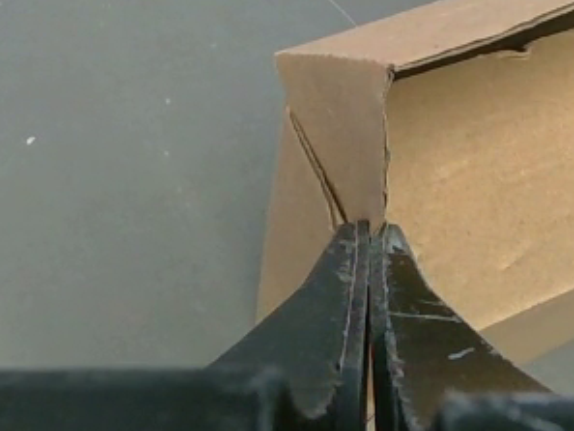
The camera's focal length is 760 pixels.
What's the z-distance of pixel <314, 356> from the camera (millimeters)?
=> 86 mm
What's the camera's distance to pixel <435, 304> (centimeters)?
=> 10.2 cm
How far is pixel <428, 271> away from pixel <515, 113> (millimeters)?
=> 46 mm
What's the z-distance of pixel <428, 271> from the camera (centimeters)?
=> 15.3 cm
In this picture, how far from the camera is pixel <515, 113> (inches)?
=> 6.7 in
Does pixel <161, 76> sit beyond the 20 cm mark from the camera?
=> yes
